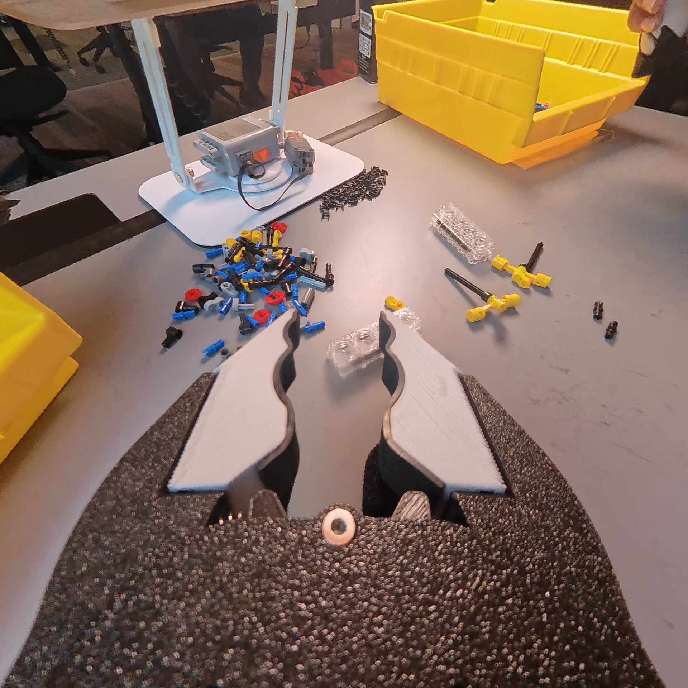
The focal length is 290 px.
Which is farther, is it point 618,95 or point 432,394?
point 618,95

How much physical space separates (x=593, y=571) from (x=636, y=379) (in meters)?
0.207

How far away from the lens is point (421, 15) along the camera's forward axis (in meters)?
0.426

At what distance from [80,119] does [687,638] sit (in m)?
3.454

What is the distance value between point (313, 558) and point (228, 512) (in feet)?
0.079

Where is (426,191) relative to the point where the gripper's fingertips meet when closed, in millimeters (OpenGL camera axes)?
(93, 157, -171)

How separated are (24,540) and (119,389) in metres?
0.083

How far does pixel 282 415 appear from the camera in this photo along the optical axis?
0.260ft

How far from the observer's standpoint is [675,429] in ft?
0.566

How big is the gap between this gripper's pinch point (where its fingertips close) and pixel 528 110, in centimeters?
32.2

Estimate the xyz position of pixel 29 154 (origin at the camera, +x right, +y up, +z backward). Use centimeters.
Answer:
(-145.2, 87.7, -133.4)

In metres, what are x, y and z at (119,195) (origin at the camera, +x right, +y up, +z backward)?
(-0.252, 0.167, -0.324)

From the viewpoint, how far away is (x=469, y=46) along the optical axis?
0.310 m

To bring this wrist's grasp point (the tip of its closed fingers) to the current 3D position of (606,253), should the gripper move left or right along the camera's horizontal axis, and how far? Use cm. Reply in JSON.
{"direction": "right", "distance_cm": 23.8}

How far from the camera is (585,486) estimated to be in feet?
0.513

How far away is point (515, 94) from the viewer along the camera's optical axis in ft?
0.970

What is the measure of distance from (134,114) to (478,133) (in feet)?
9.686

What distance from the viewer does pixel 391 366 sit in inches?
4.11

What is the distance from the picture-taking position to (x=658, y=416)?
17.7 cm

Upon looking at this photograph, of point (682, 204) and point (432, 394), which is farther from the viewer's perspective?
point (682, 204)

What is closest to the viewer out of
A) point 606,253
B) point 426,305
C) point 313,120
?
point 426,305

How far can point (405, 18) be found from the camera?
356mm

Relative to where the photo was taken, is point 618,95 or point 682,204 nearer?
point 682,204

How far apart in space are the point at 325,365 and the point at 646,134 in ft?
1.826

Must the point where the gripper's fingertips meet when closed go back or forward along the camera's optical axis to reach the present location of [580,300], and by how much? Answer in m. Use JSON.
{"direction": "forward", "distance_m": 0.078}

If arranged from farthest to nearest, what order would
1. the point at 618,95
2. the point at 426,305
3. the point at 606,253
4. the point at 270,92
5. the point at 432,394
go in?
the point at 270,92
the point at 618,95
the point at 606,253
the point at 426,305
the point at 432,394

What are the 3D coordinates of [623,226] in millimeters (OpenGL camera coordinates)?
(274, 115, -283)
